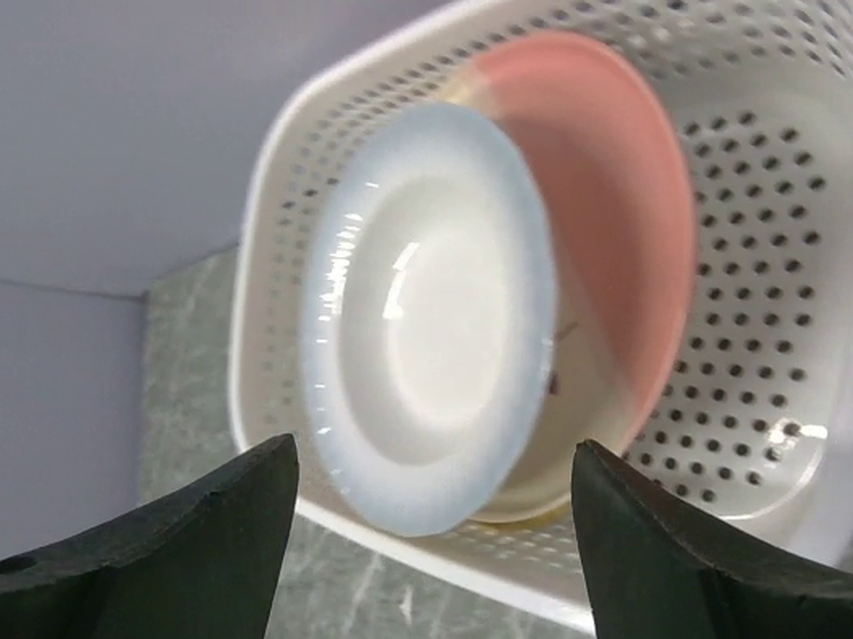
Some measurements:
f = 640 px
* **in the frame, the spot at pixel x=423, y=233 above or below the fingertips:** above
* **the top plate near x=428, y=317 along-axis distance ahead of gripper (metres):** 0.111
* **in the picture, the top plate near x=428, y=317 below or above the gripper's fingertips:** above
